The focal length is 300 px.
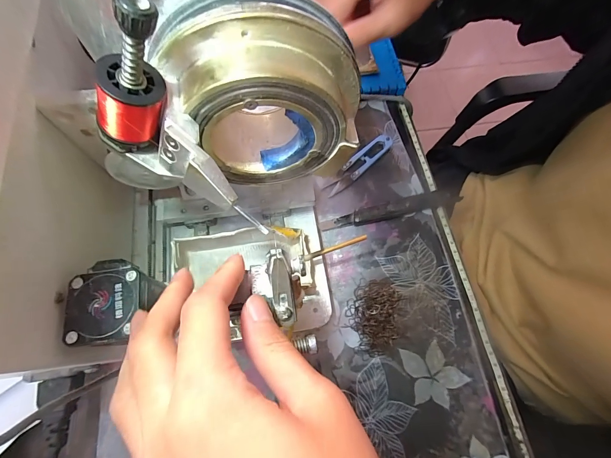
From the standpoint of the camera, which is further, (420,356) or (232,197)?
(420,356)

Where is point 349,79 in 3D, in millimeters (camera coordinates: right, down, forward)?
(24, -83, 167)

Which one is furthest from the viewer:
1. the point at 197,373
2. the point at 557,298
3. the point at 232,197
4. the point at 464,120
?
the point at 464,120

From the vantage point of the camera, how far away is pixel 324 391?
11.3 centimetres

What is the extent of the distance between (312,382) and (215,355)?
0.039m

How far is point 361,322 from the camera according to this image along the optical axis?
11.15 inches

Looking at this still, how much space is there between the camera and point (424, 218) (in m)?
0.328

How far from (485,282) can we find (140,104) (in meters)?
0.428

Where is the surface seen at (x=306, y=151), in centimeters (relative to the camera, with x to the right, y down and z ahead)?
(0.0, -4.9, 18.9)

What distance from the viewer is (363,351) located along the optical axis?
0.906ft

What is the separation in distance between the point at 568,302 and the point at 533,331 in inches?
2.15

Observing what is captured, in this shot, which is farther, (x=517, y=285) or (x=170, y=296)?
(x=517, y=285)

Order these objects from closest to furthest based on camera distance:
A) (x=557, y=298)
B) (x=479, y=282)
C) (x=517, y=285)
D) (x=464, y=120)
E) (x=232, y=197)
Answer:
(x=232, y=197)
(x=557, y=298)
(x=517, y=285)
(x=479, y=282)
(x=464, y=120)

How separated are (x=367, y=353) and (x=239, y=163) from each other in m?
0.202

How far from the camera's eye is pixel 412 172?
0.350 metres

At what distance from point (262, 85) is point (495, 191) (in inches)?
16.37

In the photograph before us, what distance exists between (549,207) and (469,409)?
230mm

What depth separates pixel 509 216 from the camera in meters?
0.393

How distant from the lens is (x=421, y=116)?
1536 mm

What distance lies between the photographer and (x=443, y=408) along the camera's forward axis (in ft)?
0.863

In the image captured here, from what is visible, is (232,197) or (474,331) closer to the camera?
(232,197)

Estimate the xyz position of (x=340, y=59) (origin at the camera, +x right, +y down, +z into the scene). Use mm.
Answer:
(18, -87, 155)

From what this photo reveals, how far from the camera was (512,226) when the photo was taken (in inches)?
15.12
